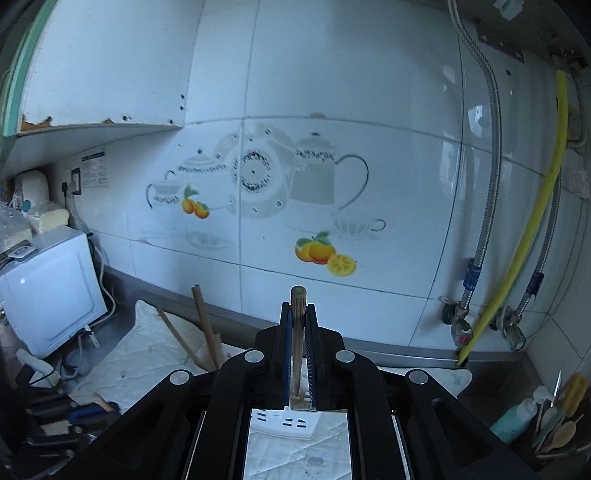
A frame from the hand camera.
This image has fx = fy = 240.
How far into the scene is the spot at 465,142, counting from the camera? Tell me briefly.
259 millimeters from the camera.
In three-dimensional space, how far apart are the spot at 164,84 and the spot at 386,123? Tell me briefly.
It comes to 351 millimeters.
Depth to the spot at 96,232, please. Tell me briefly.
Approximately 534 millimeters.
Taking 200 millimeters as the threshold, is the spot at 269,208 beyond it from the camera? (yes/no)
Yes.
